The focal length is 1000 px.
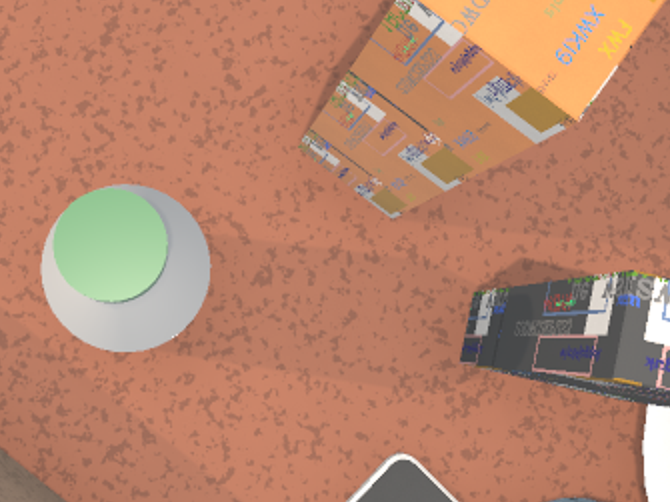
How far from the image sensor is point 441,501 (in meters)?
0.495

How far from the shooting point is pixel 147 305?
31.5 cm

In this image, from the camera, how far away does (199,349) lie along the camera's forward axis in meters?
0.489

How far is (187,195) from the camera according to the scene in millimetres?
495

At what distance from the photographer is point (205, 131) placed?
0.499 m

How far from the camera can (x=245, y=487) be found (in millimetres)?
488

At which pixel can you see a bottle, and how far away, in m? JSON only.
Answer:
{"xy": [125, 265], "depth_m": 0.260}

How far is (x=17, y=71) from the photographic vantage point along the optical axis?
48.6cm

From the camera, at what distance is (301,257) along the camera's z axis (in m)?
0.502
